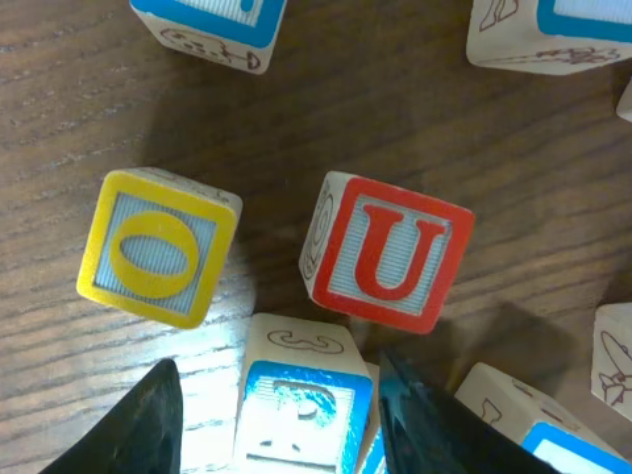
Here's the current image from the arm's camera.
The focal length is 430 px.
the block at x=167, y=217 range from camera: 3.6 in.
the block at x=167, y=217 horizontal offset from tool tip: Left: 0.8 in.
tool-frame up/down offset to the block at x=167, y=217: Up: 1.4 in.
